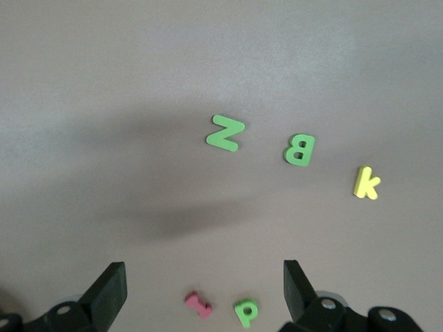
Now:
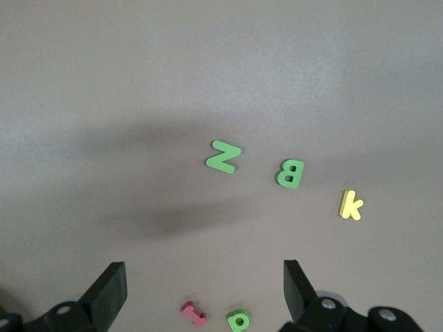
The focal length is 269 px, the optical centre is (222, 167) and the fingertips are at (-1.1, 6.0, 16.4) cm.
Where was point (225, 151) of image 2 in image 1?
[227, 126]
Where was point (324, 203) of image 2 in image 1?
[337, 181]
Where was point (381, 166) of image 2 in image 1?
[399, 139]
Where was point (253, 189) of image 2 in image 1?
[259, 168]
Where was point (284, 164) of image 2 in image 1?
[293, 139]
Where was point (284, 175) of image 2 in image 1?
[293, 152]
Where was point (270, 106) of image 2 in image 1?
[276, 76]
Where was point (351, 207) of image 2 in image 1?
[366, 185]
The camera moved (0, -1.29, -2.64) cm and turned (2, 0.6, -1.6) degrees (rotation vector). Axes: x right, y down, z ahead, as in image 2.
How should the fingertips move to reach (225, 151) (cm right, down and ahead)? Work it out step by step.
Same point in image 1: (227, 126)
Lens distortion: small
Without the rotation = (227, 126) rotated by (-2, -0.6, 1.6) degrees = (225, 136)
Disparity in y = 136 - 151 = -15 px
Pixels from centre = 136 - 167 = -31 px
Depth = (focal length · move down - pixels from centre · move ahead) / disparity = (269 · (-1.29) - (-31) · (-2.64)) / (-15) = (-347.01 - 81.84) / (-15) = -428.85 / (-15) = 28.6 cm
Right of the camera = (x - centre x) · depth / focal length = (225 - 222) · 28.6 / 269 = 0.3 cm
Down from the camera = (y - centre y) · depth / focal length = (151 - 167) · 28.6 / 269 = -1.7 cm
Offset = (right, down, depth) - fingertips = (0.3, -1.7, 28.6) - (-1.1, 6.0, 16.4) = (1.4, -7.7, 12.2) cm
Between the fingers? no
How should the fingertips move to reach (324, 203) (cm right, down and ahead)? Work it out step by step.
Same point in image 1: (337, 181)
Lens distortion: small
Without the rotation = (337, 181) rotated by (-2, -0.6, 1.6) degrees = (333, 194)
Disparity in x = 333 - 324 = 9 px, too small to triangulate
Estimated depth ≈ 30.8 cm
Right of the camera = (x - centre x) · depth / focal length = (324 - 222) · 30.8 / 269 = 11.7 cm
Down from the camera = (y - centre y) · depth / focal length = (203 - 167) · 30.8 / 269 = 4.1 cm
Offset = (right, down, depth) - fingertips = (11.7, 4.1, 30.8) - (-1.1, 6.0, 16.4) = (12.8, -1.9, 14.4) cm
Between the fingers? no
